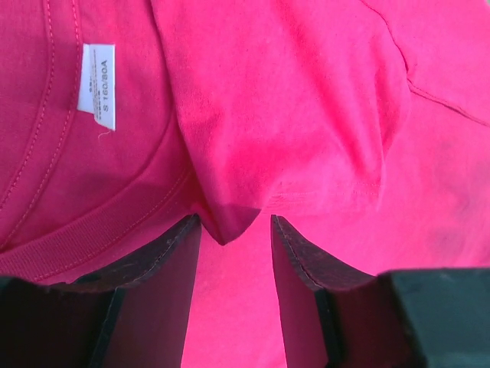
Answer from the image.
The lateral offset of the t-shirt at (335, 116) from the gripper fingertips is 63 mm right.
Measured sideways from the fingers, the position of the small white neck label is 42 mm left.
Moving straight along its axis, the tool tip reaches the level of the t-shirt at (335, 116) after 74 mm.
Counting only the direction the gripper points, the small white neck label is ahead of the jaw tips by 5 mm.
